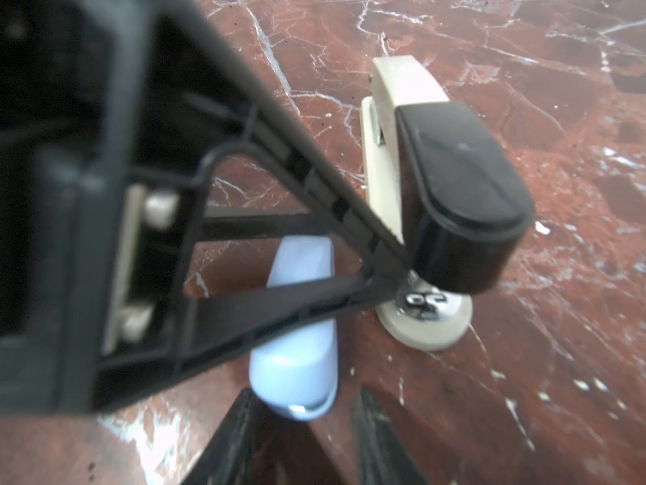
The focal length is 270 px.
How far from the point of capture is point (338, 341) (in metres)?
0.112

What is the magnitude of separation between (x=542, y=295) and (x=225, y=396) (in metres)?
0.135

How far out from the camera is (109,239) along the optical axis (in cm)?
3.5

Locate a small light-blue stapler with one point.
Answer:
[297,365]

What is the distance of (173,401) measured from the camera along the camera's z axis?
0.328ft

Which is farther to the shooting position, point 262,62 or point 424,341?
point 262,62

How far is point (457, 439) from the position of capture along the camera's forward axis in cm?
9.5

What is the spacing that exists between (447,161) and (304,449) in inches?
3.85

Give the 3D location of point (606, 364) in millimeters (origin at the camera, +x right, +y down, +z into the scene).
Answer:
(103, 42, 108)

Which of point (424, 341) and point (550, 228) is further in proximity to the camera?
point (550, 228)

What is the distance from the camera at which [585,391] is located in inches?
4.07

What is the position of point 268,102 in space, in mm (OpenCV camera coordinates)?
(-8, -20, 41)

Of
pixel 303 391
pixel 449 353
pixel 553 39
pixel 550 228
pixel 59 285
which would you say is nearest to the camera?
pixel 59 285

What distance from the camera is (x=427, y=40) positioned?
9.66 inches

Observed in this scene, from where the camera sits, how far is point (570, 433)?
97mm

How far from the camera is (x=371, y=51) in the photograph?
9.43 inches

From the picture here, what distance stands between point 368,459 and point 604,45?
12.49 inches

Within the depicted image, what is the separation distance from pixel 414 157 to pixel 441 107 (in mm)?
30
